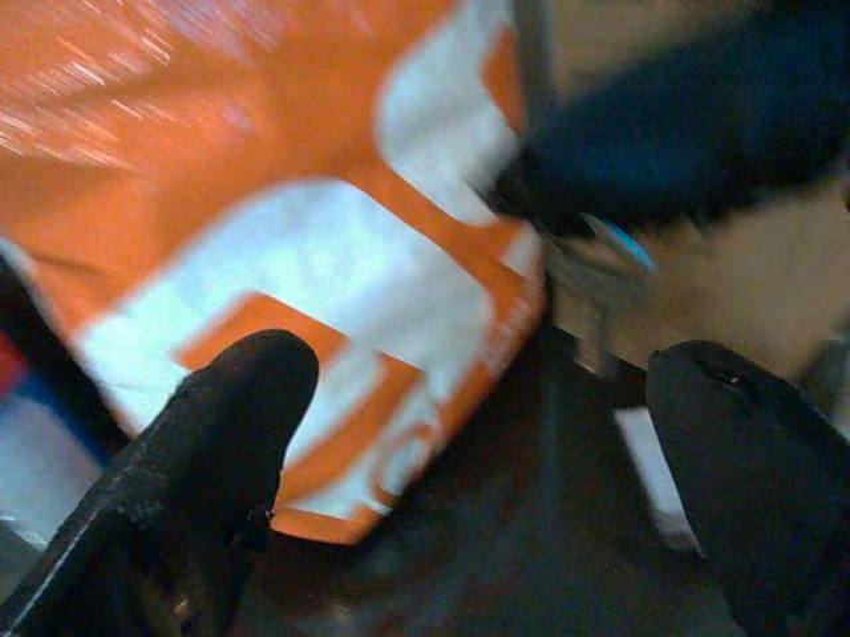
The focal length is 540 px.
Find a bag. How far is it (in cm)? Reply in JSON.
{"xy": [267, 199], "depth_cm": 24.7}
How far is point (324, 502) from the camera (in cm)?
33.7
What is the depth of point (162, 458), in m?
0.062
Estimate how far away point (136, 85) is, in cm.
21.0
